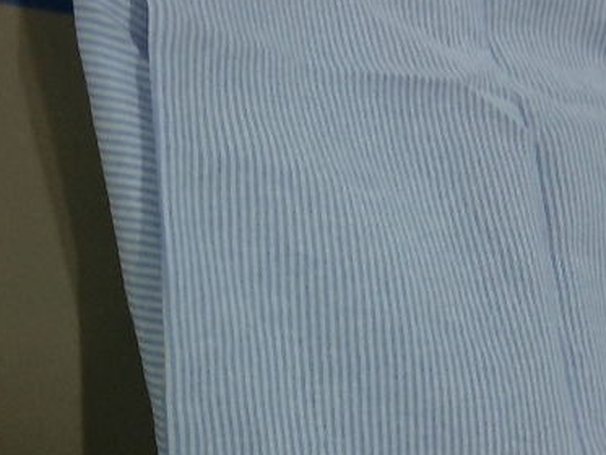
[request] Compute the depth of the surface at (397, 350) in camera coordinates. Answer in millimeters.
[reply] 196 mm
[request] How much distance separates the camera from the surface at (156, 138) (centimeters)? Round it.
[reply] 18 cm
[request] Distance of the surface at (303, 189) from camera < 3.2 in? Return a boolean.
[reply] false
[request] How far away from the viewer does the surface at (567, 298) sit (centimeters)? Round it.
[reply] 24 cm
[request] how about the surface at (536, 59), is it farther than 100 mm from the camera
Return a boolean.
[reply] true
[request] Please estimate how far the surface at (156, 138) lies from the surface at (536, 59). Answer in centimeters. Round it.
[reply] 14 cm
